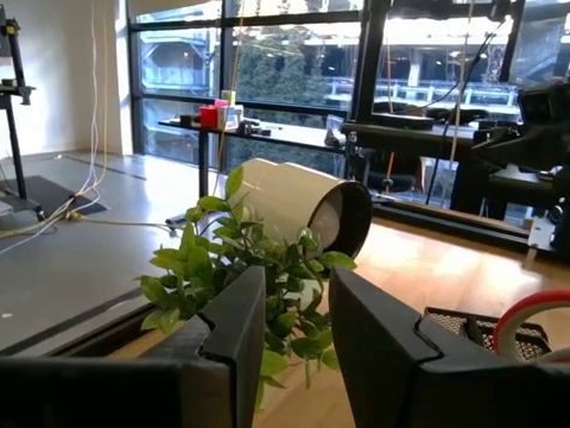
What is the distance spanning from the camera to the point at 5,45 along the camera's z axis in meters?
2.33

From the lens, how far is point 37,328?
1697 mm

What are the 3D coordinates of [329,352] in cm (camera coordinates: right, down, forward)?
(3.0, 9.6, 26.7)

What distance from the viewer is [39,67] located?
3878mm

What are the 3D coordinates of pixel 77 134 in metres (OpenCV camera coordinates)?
(-2.437, -0.927, 4.369)

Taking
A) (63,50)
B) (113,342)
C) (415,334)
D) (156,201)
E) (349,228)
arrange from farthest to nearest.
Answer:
(63,50) > (156,201) > (349,228) > (113,342) > (415,334)

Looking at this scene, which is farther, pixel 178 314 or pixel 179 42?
pixel 179 42

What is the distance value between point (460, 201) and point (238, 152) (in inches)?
104.59

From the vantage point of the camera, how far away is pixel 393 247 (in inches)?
26.35

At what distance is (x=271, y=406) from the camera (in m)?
0.32

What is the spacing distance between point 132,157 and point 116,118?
0.58 meters

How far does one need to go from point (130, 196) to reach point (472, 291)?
133.72 inches

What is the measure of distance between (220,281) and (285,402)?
12.8 centimetres

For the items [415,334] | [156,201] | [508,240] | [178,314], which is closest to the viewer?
[415,334]

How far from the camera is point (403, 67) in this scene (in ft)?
9.47

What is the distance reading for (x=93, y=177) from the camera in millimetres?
3954

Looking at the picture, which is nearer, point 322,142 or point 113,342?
point 113,342

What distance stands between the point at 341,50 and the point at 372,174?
122.7cm

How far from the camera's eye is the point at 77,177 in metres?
3.89

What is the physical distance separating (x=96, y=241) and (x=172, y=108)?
215.6 centimetres

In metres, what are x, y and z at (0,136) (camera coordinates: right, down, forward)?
(-2.786, -0.762, 3.583)

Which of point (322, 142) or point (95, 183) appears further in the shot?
point (95, 183)

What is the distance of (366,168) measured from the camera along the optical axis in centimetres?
249.3
